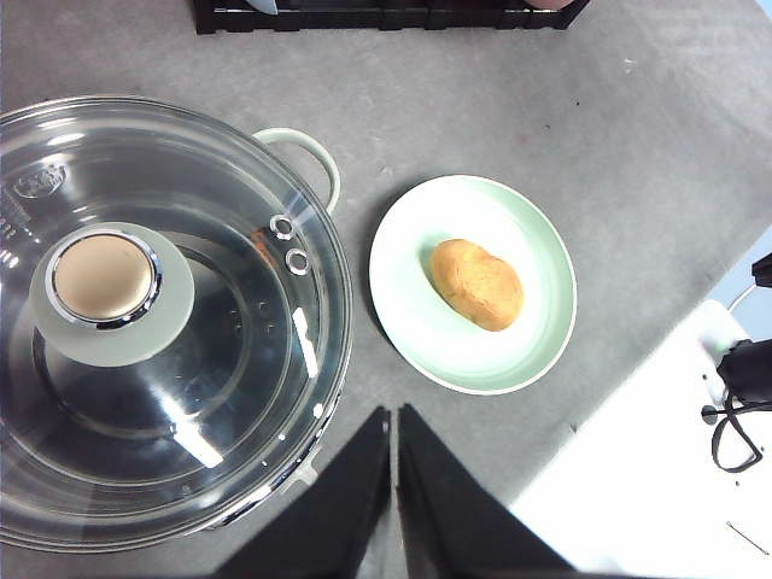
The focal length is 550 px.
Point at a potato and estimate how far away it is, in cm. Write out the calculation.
Position in the image: (480, 286)
Edges: (431, 255), (519, 311)
Apparent size = √((519 - 431)² + (311 - 255)²) = 104 px
True size ≈ 8.9 cm
Depth = focal length × true size / apparent size = 550 × 8.9 / 104 = 47.1 cm
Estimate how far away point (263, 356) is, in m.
0.40
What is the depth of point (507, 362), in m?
0.50
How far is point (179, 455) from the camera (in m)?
0.35
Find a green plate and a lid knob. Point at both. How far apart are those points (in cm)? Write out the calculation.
Green plate: pixel (467, 358), depth ≈ 49.3 cm
Lid knob: pixel (103, 274), depth ≈ 24.1 cm
Gap in the image plane ≈ 20.2 cm
Depth gap = 49.3 - 24.1 = 25.2 cm
Distance = √(gap in the image plane² + depth gap²) = √(20.2² + 25.2²) = 32.3 cm
